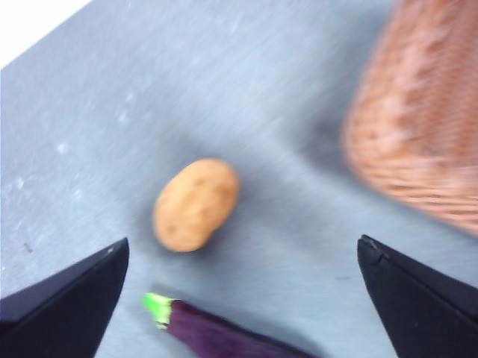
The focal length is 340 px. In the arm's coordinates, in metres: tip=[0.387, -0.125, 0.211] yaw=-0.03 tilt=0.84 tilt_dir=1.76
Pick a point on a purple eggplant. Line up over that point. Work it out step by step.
Purple eggplant: pixel (213, 337)
Going straight down, the gripper lands at: (296, 303)
Error right in the picture ≈ -0.064 m
Error up in the picture ≈ -0.028 m
Picture right, in the arm's axes = (cos(yaw), sin(yaw)) = (cos(-0.03), sin(-0.03)) = (1.000, -0.030)
Picture up, in the arm's axes = (-sin(yaw), cos(yaw)) = (0.030, 1.000)
Move = error right × picture right + error up × picture up = -0.064 × (1.000, -0.030) + (-0.028) × (0.030, 1.000) = (-0.065, -0.026) m
Goal = tip + move = (0.387, -0.125) + (-0.065, -0.026) = (0.322, -0.151) m
Distance to move = √((-0.065)² + (-0.026)²) = 0.070 m
Lined up to begin with (within 0.02 m)? 0.070 ≥ 0.02, so no
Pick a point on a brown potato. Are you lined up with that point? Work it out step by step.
Brown potato: pixel (196, 201)
Going straight down, the gripper lands at: (296, 303)
Error right in the picture ≈ -0.075 m
Error up in the picture ≈ 0.080 m
Picture right, in the arm's axes = (cos(yaw), sin(yaw)) = (cos(-0.03), sin(-0.03)) = (1.000, -0.030)
Picture up, in the arm's axes = (-sin(yaw), cos(yaw)) = (0.030, 1.000)
Move = error right × picture right + error up × picture up = -0.075 × (1.000, -0.030) + 0.080 × (0.030, 1.000) = (-0.073, 0.082) m
Goal = tip + move = (0.387, -0.125) + (-0.073, 0.082) = (0.314, -0.043) m
Distance to move = √((-0.073)² + 0.082²) = 0.110 m
Lined up (within 0.02 m)? 0.110 ≥ 0.02, so no
